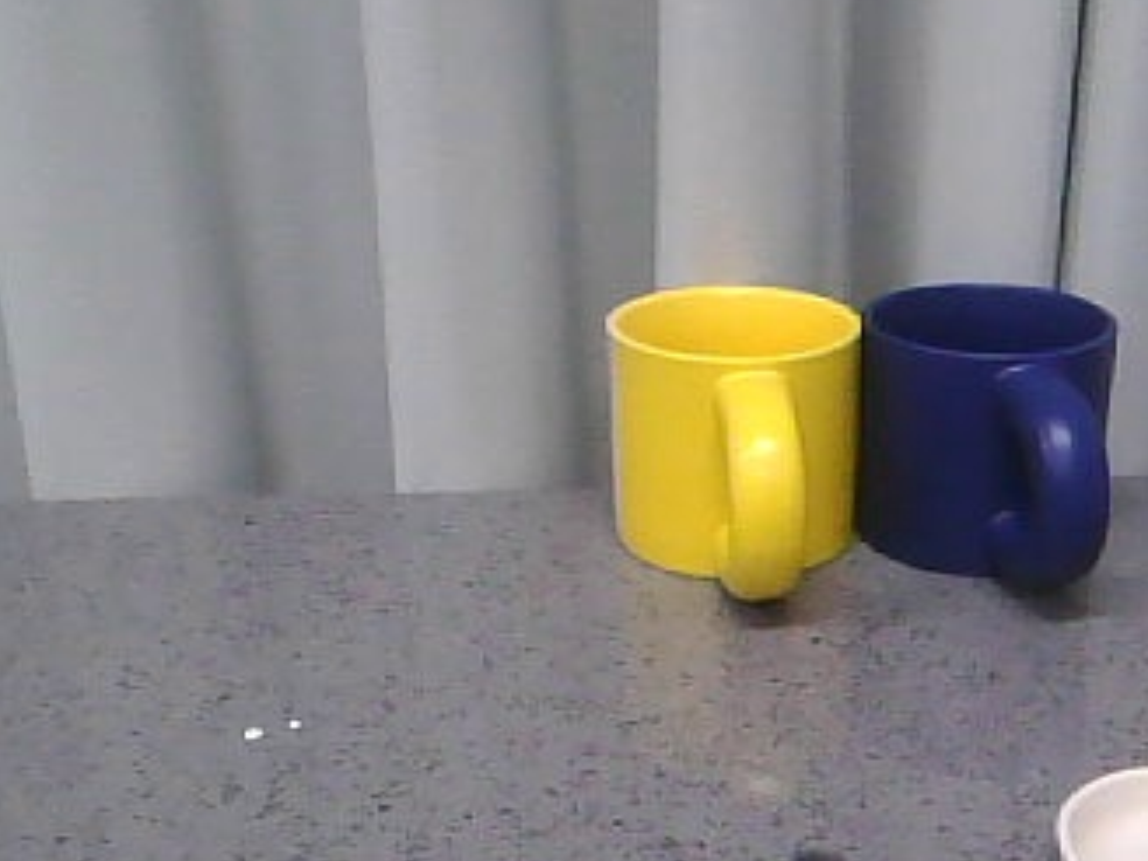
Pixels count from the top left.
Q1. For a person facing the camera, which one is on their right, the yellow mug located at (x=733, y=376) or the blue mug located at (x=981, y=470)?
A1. the yellow mug

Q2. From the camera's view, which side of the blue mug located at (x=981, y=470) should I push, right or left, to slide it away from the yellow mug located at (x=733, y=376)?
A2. left

